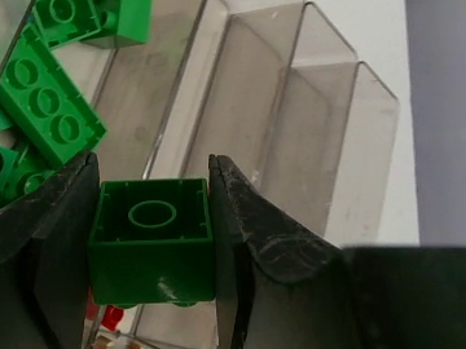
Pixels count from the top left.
<question>What's the straight-line gap from fingertip to the green brick at (152,242)? Measure in centimetres.</question>
<answer>about 3.4cm</answer>
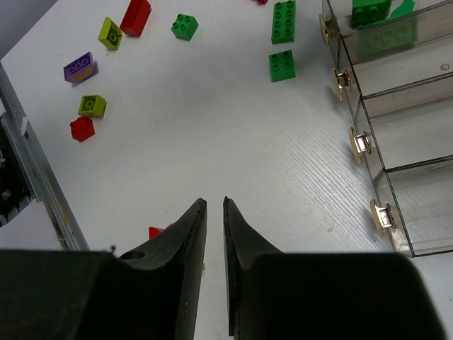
<question>What's the straight-line gap from fingertip to the green lego at (185,27)? Measure in centimetres.</question>
<answer>about 39.2cm</answer>
